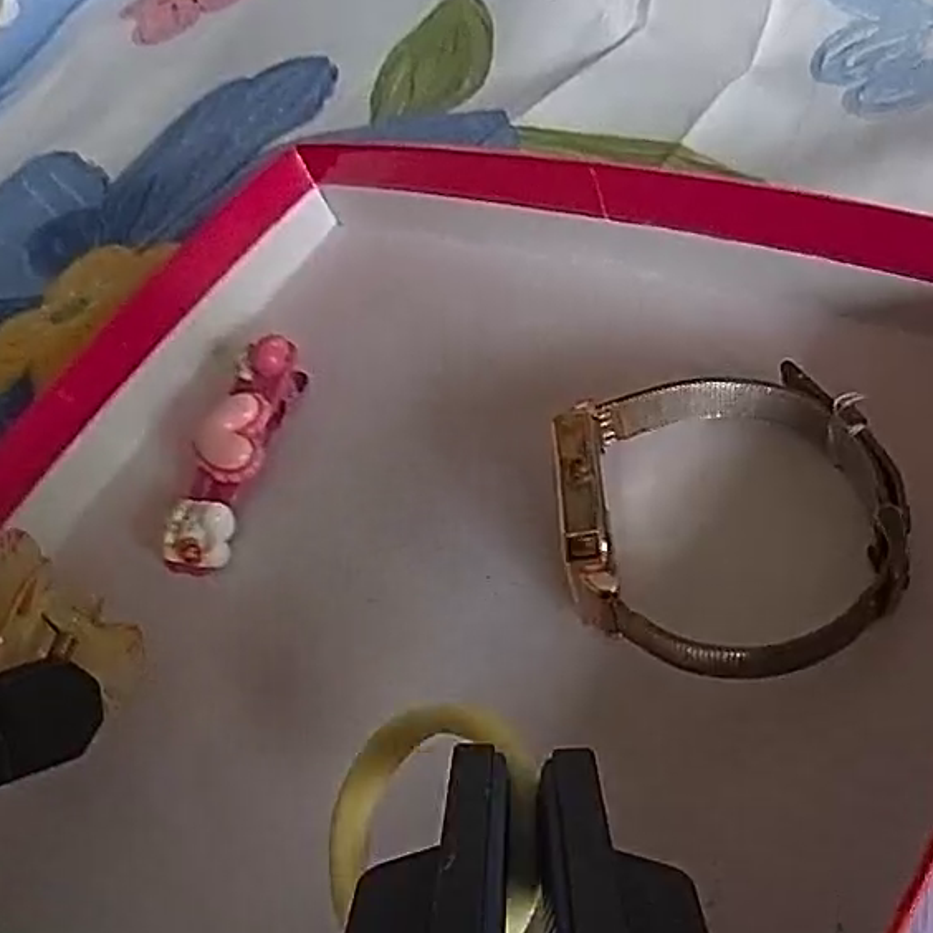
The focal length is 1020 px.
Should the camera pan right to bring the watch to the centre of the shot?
yes
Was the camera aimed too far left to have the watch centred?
yes
